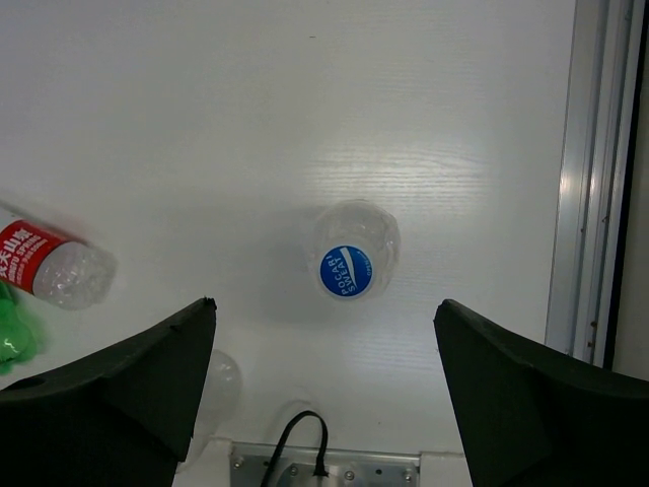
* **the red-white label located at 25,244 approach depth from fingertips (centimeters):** 16
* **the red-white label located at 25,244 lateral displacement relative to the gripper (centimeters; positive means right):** -28
